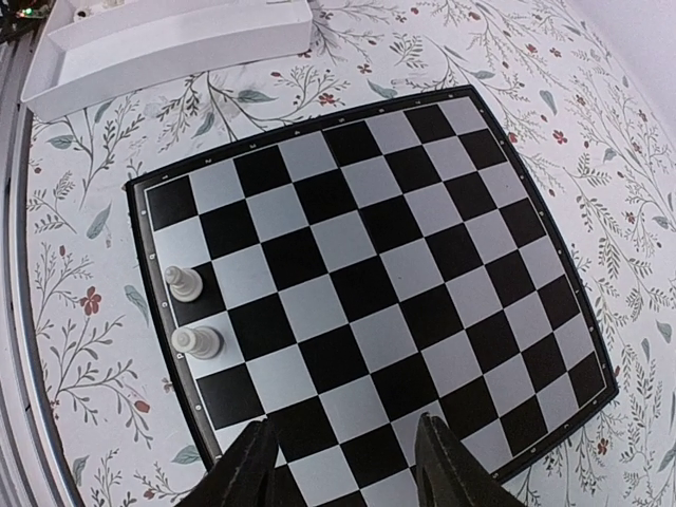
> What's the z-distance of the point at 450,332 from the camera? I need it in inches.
Maybe 8.1 in.
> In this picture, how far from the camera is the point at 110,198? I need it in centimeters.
Somewhere near 22.7 cm.
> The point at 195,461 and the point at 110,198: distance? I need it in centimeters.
That's roughly 19.1 cm.
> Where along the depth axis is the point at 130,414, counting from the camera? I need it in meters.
That's 0.187 m.
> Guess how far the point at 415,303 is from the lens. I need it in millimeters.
Somewhere near 210 mm.
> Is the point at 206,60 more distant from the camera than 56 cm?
No.
